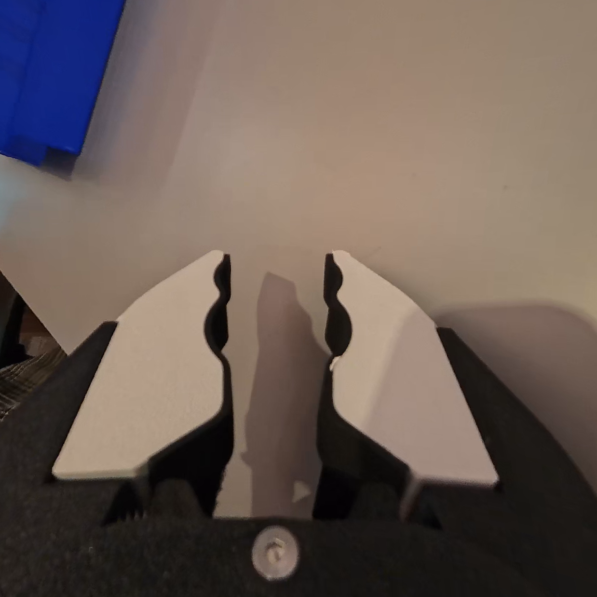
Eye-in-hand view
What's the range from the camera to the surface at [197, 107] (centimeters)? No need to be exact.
22

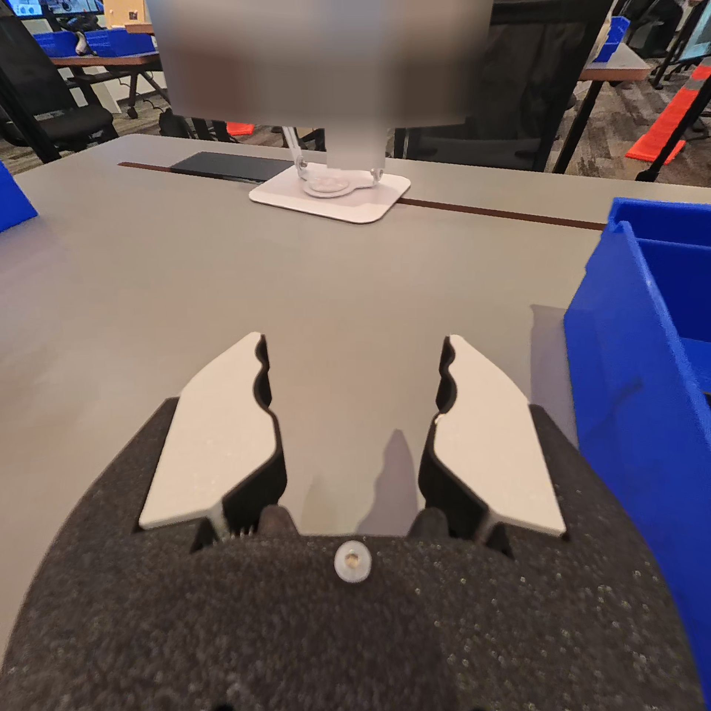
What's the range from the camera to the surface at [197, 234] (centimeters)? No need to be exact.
41

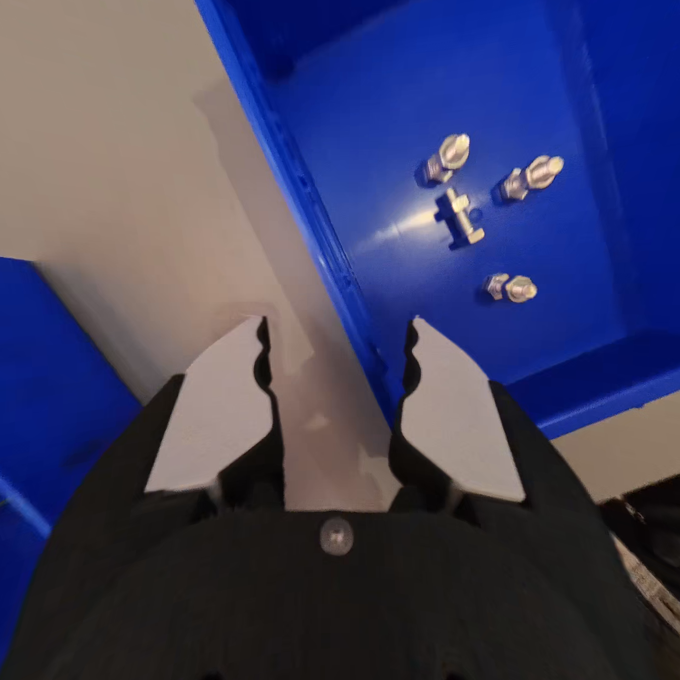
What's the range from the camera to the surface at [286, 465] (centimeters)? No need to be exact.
25

